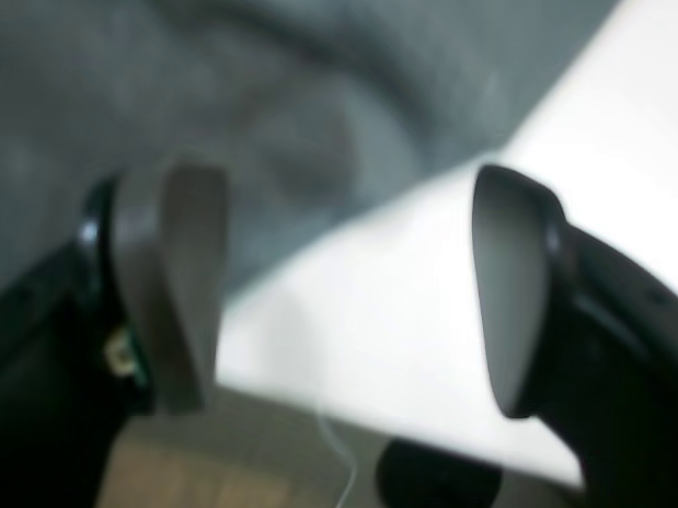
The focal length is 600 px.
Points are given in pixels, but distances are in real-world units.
The distance of the spot at pixel 226,84 from the spot at pixel 229,463 is about 91.9 cm.
The spot at pixel 58,79 sits 13.6 cm from the camera.
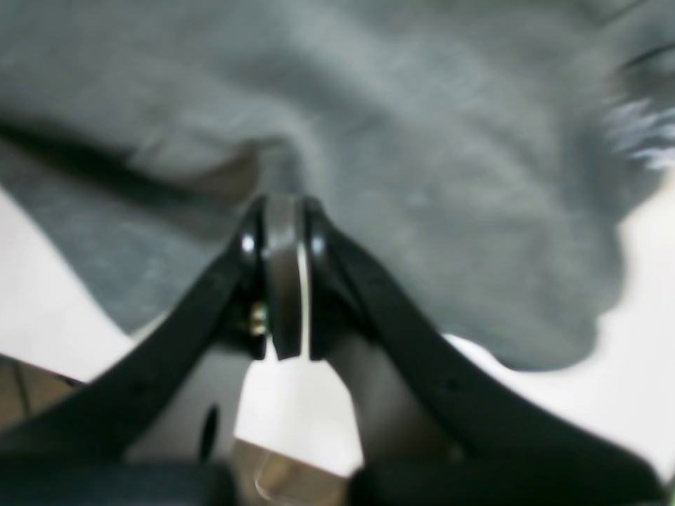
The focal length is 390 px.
The distance of the spot at pixel 280,412 from the spot at pixel 638,229 is about 19.8 cm.
The spot at pixel 202,334 sits 6.6 cm from the camera.
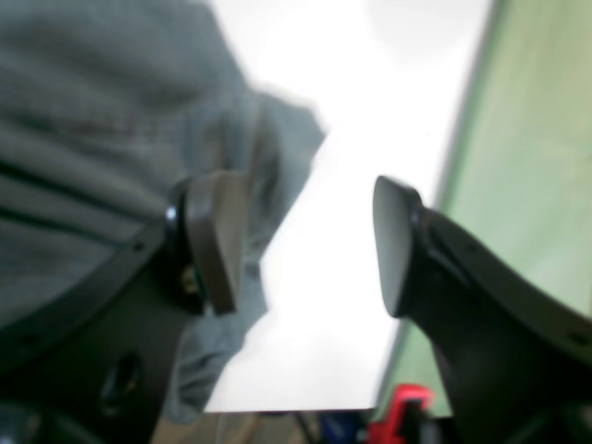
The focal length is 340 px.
The distance of the spot at pixel 555,119 from the spot at pixel 281,50 is about 20.8 cm.
The spot at pixel 554,274 sits 27.1 cm from the camera.
